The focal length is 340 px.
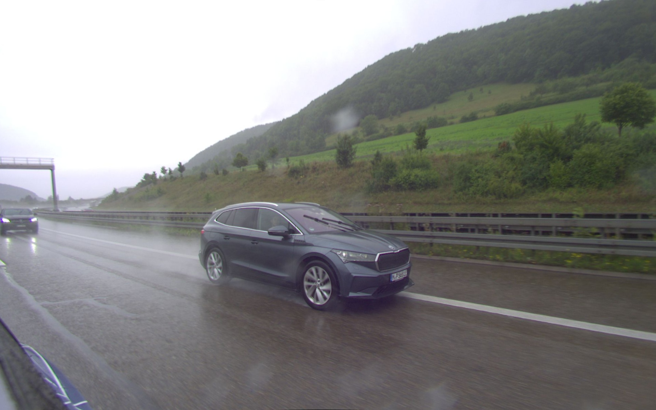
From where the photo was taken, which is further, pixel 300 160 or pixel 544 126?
pixel 300 160

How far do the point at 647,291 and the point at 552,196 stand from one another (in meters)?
23.6

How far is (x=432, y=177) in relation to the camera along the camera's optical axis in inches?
1421

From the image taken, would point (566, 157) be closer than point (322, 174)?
Yes

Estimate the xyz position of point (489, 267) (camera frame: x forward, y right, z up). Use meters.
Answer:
(8.63, 4.21, -1.57)

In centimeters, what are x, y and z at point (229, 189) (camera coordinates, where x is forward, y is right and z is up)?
(7054, -1939, 288)

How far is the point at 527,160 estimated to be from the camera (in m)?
30.9

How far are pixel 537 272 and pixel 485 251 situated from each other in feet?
4.31

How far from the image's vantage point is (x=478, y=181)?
32.4 m

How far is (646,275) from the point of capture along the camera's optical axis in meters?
6.78

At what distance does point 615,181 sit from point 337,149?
114ft

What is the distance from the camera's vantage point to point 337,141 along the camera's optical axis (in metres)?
54.4

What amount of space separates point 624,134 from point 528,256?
1149 inches

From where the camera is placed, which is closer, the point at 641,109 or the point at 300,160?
the point at 641,109

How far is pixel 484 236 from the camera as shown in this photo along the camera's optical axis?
8.79 meters

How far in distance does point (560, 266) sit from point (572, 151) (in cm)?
2659

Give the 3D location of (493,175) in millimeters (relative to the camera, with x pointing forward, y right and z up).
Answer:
(31662, 15837, 2581)

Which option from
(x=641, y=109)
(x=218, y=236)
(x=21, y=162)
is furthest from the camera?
(x=21, y=162)

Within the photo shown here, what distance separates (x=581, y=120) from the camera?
30038mm

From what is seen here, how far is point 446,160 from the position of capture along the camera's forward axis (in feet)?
139

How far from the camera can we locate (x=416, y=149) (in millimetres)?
44390

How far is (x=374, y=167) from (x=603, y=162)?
74.8 feet

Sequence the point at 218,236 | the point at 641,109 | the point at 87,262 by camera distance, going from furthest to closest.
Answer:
the point at 641,109
the point at 87,262
the point at 218,236
